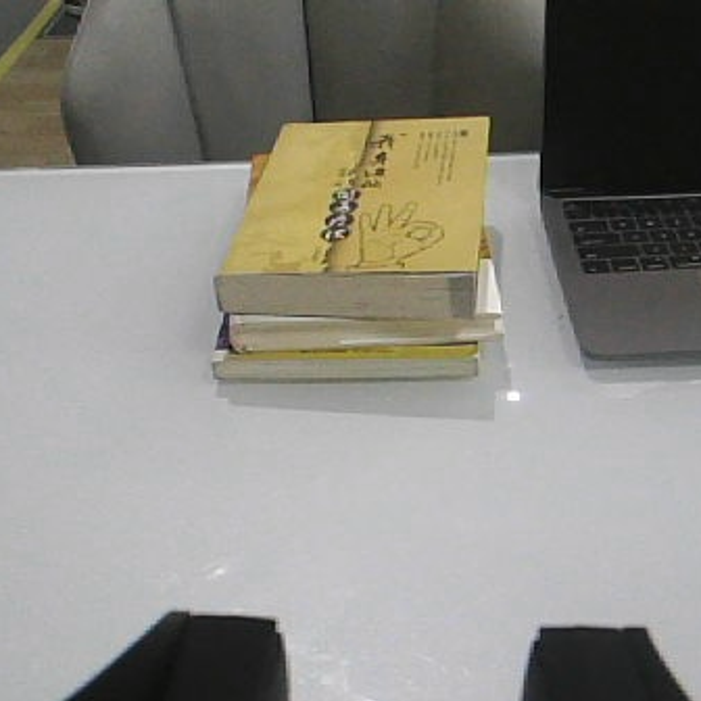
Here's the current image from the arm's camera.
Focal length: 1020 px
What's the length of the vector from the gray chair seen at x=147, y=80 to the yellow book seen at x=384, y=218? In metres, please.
about 0.486 metres
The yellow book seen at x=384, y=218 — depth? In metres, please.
about 0.603 metres
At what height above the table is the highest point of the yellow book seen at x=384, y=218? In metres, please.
about 0.070 metres
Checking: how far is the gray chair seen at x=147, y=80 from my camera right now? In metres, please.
about 0.971 metres
